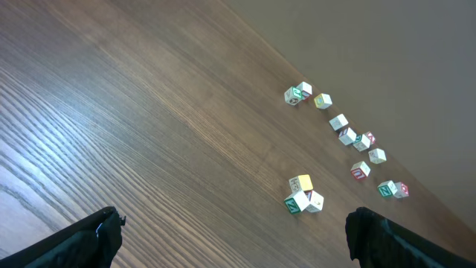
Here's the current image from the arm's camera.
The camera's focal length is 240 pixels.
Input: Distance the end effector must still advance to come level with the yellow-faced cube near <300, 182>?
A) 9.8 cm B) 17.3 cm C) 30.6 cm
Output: C)
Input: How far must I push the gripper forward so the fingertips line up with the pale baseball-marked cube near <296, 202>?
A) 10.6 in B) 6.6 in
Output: A)
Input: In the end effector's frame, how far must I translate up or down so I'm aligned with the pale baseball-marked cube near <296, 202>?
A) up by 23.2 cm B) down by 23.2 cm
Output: B)
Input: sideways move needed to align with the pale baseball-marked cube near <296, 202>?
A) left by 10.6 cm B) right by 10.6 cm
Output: B)
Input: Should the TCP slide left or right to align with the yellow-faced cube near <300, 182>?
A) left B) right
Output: B)
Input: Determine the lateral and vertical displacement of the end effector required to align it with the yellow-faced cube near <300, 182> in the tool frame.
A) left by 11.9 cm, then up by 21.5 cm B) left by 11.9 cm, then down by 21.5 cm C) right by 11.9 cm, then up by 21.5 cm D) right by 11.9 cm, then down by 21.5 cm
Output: D)
